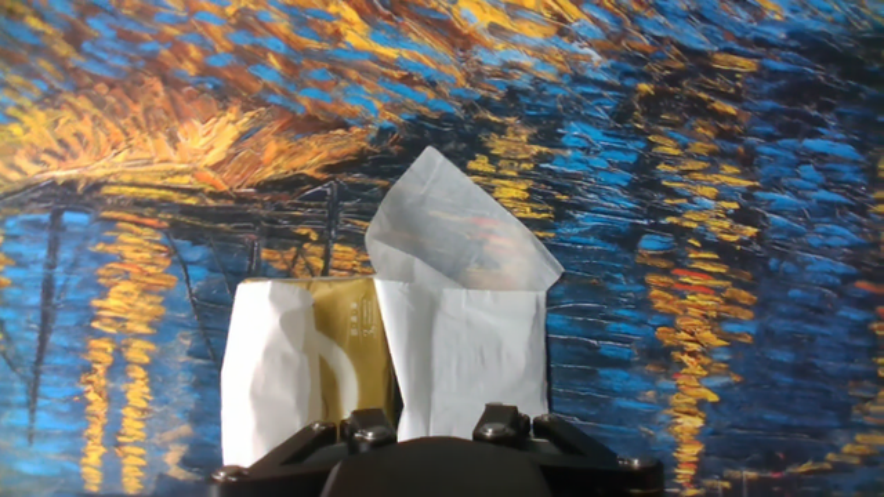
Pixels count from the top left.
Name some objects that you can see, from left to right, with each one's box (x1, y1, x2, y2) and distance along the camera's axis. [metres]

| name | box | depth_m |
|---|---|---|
| white tissue | [221, 280, 322, 467] | 0.336 |
| white tissue | [366, 148, 562, 440] | 0.424 |

